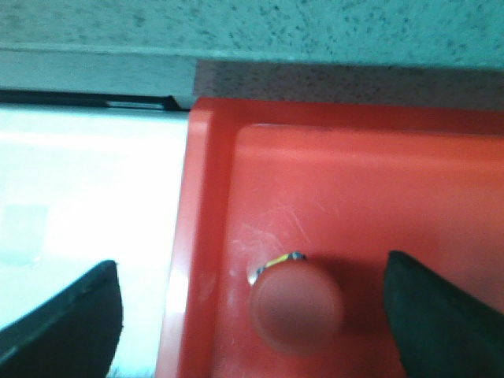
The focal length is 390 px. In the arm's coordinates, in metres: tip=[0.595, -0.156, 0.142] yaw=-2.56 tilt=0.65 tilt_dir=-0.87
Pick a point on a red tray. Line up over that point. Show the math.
Red tray: pixel (355, 173)
Spot straight below the gripper: (268, 288)
Error right in the image: about 0.050 m
Error up in the image: about 0.067 m
Image right, in the arm's axes = (cos(yaw), sin(yaw)) = (cos(-2.56), sin(-2.56)) = (-0.836, -0.549)
Image up, in the arm's axes = (-sin(yaw), cos(yaw)) = (0.549, -0.836)
Move = error right * image right + error up * image up = 0.050 * (-0.836, -0.549) + 0.067 * (0.549, -0.836) = (-0.005, -0.083) m
New position = tip + move = (0.595, -0.156) + (-0.005, -0.083) = (0.590, -0.239) m
Length of the move = sqrt((-0.005)^2 + (-0.083)^2) = 0.083 m
Lined up before the move (within 0.02 m)? 0.083 >= 0.02, so no
